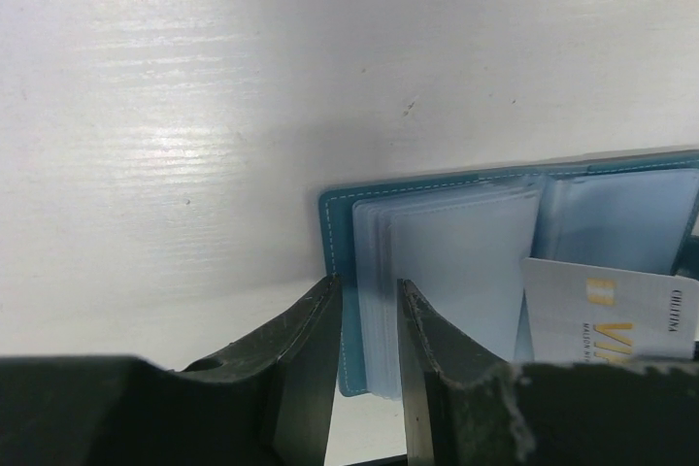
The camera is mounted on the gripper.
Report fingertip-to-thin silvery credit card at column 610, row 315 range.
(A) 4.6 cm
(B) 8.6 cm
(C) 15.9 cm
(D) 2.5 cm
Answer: B
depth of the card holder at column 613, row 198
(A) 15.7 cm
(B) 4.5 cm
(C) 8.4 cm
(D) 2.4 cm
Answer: A
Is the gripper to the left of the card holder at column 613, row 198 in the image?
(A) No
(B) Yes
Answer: B
